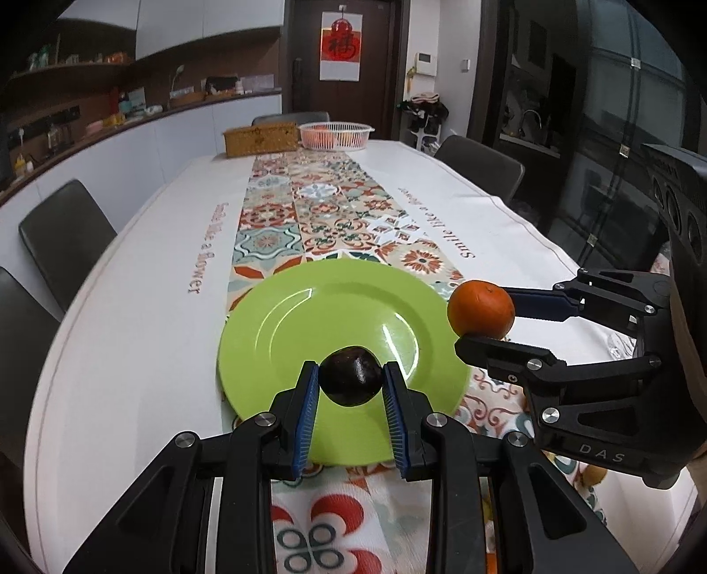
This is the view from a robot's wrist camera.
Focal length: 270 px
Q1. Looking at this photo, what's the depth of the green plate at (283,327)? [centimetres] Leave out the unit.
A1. 24.8

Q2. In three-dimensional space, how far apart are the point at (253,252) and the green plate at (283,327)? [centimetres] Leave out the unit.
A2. 15.3

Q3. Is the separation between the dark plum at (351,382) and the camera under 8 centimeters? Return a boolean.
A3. false

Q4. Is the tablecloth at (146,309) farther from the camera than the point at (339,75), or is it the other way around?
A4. point at (339,75)

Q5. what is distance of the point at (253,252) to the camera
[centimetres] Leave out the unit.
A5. 35.1

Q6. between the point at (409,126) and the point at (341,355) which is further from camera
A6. point at (409,126)

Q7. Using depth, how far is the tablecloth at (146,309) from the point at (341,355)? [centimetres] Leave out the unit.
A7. 28.7

